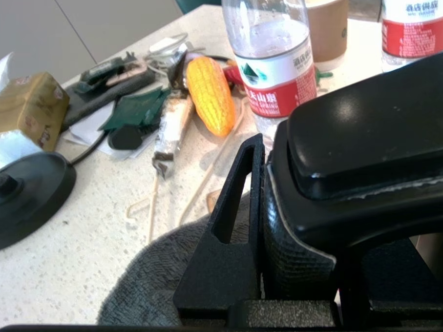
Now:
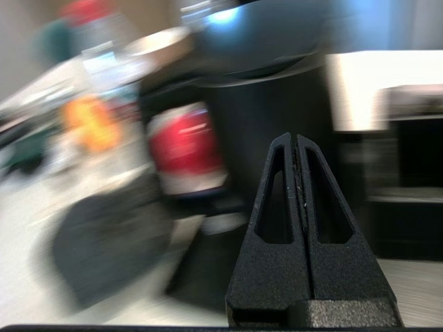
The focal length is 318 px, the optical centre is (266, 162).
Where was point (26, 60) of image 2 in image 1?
[168, 1]
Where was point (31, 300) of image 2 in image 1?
out of view
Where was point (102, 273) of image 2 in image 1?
out of view
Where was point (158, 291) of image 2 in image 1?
out of view
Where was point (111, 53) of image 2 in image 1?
[267, 3]
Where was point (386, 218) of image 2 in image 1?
out of view
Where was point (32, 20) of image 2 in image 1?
out of view
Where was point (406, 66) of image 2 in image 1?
out of view
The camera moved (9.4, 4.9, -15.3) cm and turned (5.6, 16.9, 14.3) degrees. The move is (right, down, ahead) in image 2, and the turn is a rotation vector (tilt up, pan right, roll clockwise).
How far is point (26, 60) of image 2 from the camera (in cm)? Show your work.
In image 1: (168, 1)
Lens distortion: small
Without the rotation = (168, 1) rotated by (-5.6, -16.9, -14.3) degrees = (19, 60)
Parallax in x = 19 - 26 = -7 px, too small to triangulate
Depth ~ 184.9 cm
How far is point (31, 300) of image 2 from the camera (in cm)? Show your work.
In image 1: out of view, so can't triangulate
Depth ~ 33.1 cm
